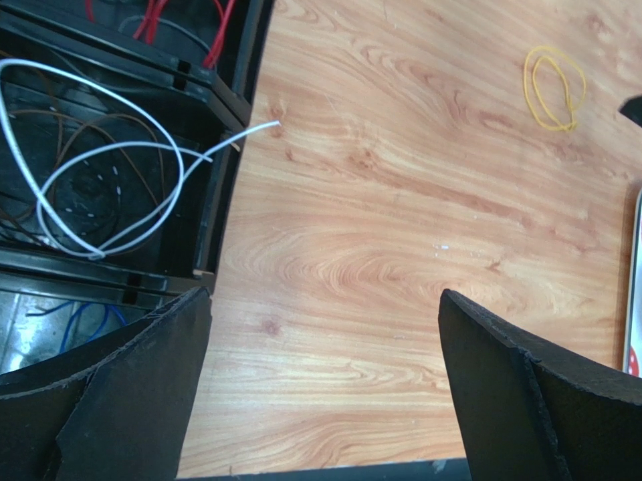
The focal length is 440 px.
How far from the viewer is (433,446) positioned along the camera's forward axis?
0.426 m

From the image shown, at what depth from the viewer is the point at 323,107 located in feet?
1.239

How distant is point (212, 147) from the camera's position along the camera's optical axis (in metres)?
0.296

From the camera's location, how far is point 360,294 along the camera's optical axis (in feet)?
1.282

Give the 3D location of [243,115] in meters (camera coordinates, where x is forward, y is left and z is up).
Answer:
(0.298, 0.053, 0.085)

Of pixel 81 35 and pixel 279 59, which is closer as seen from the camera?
pixel 81 35

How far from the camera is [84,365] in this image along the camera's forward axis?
0.258 feet

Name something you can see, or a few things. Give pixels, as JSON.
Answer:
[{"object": "red cables", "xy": [219, 30]}, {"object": "blue cable", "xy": [77, 312]}]

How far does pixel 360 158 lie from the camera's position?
0.394 metres

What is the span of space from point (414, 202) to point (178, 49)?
0.244 m

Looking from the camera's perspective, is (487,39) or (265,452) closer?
(265,452)

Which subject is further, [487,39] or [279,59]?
[487,39]

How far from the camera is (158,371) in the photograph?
0.333ft

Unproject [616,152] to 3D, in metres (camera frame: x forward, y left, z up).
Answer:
(0.587, -0.406, 0.121)

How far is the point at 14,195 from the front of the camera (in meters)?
0.271

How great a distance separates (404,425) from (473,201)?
0.239 m

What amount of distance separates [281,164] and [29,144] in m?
0.174

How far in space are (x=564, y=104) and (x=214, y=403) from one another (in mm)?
526
